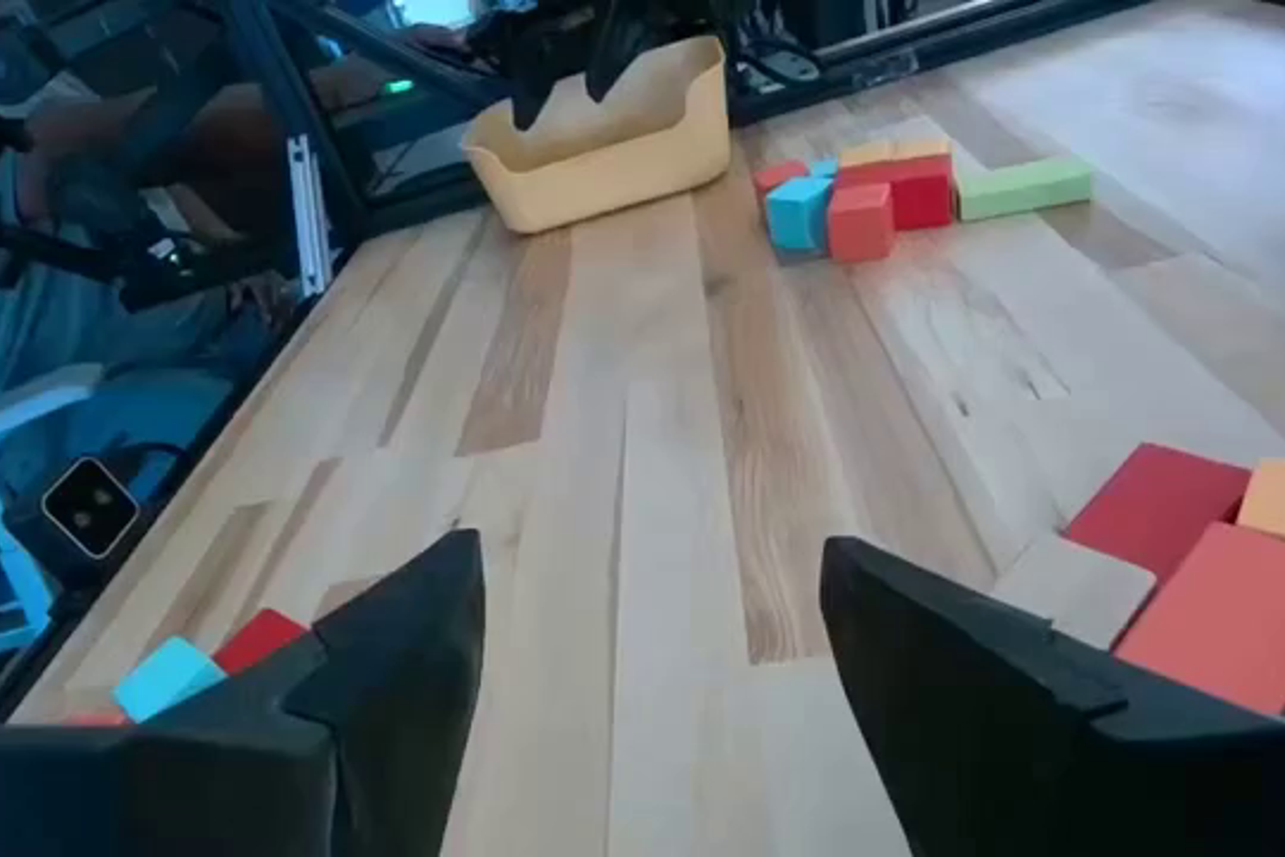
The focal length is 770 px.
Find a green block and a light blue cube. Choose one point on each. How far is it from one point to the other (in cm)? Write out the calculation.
Green block: pixel (1033, 186), depth ≈ 40.0 cm
Light blue cube: pixel (800, 201), depth ≈ 43.5 cm
Offset across the image ≈ 11.3 cm
Depth offset = 43.5 - 40.0 = 3.5 cm
Straight-line distance = √(offset across the image² + depth offset²) = √(11.3² + 3.5²) = 11.8 cm
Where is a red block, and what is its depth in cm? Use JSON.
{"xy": [1171, 491], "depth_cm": 22.4}
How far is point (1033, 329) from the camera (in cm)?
32.8
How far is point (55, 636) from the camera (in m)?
0.37
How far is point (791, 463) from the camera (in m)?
0.31
